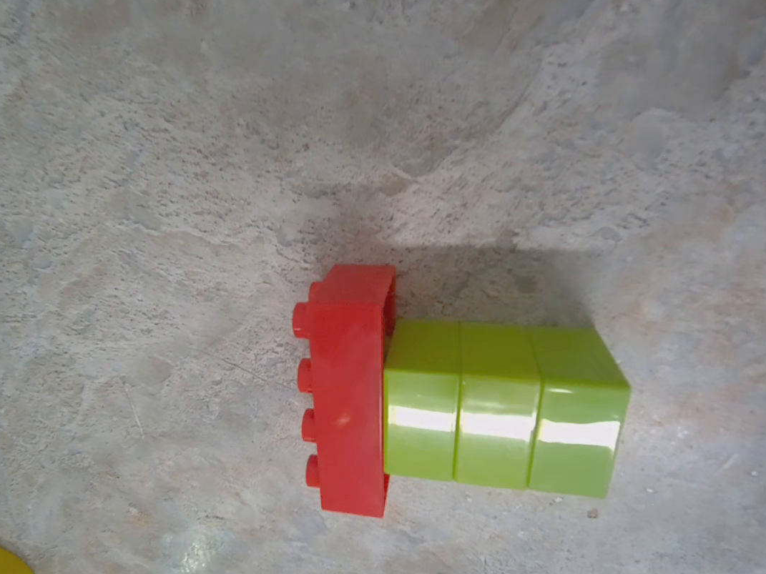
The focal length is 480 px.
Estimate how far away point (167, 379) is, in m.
0.17
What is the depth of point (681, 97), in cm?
10.8
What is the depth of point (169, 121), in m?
0.14
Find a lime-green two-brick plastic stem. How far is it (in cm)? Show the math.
Pixel: (507, 402)
Edges: (385, 391), (624, 415)
Size in the image = √((624 - 385)² + (415 - 391)²) = 240 px
Actual size ≈ 5.5 cm
Distance = focal length × actual size / size in the image = 480 × 5.5 / 240 = 11.0 cm
